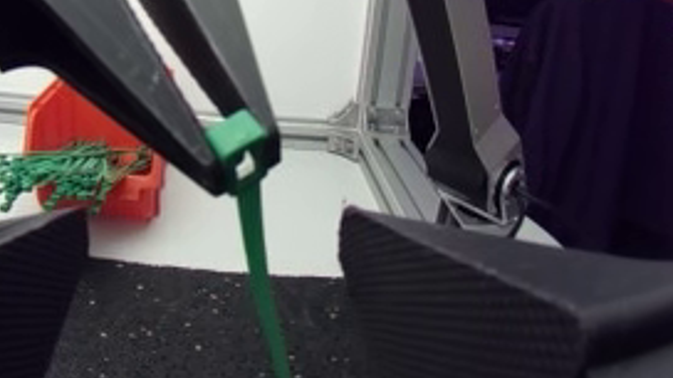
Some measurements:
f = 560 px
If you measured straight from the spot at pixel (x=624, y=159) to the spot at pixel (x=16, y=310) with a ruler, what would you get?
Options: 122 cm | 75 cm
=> 122 cm
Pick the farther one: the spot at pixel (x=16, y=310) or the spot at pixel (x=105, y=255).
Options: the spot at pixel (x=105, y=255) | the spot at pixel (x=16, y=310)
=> the spot at pixel (x=105, y=255)
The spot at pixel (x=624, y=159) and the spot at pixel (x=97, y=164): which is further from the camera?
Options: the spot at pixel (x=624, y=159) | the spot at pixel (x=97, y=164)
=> the spot at pixel (x=624, y=159)
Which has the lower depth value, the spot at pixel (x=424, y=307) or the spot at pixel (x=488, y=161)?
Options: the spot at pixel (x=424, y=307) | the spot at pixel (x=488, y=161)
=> the spot at pixel (x=424, y=307)
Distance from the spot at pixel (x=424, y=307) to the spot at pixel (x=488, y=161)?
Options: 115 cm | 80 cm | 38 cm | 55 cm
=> 38 cm
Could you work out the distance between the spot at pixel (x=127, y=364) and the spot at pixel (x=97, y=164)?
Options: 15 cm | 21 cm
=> 21 cm
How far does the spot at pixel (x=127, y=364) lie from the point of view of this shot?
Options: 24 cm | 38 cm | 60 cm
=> 38 cm
